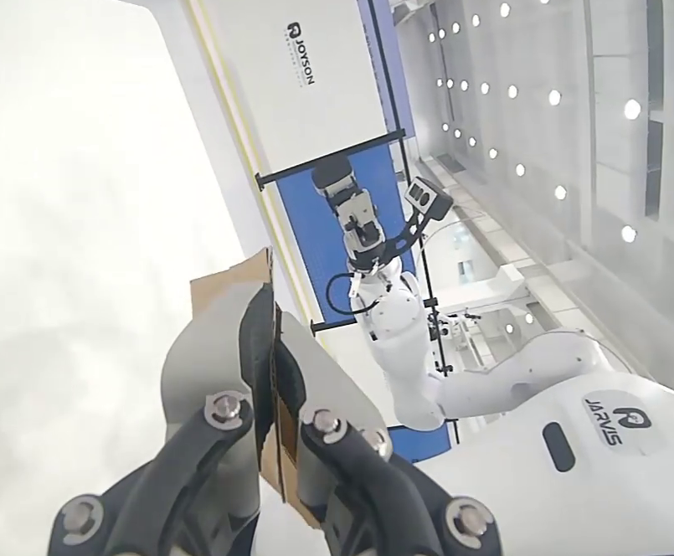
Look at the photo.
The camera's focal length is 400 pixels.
**what's the real distance the spot at (x=558, y=186) to the spot at (x=326, y=223)**
432cm

**Tell me how far into the scene the spot at (x=558, y=186) sits, measured from the camera.**
622cm

**What's the depth to the spot at (x=419, y=95)?**
744cm

